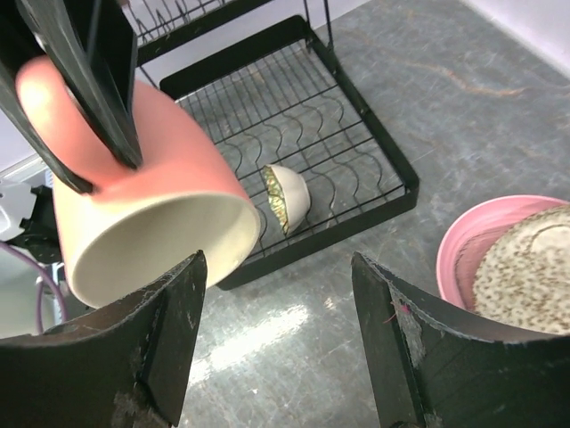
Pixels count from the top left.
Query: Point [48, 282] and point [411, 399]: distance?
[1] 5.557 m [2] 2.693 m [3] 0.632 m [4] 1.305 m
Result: 3
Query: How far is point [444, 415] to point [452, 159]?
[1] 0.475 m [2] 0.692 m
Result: 1
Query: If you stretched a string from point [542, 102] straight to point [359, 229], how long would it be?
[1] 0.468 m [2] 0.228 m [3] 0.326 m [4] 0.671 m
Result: 3
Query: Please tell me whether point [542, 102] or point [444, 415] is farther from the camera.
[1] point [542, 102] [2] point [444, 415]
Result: 1
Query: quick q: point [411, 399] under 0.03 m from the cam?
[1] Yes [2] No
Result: 2
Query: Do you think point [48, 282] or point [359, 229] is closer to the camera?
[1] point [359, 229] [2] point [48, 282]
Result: 1
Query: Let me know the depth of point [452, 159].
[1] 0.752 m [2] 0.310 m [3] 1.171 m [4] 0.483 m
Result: 4
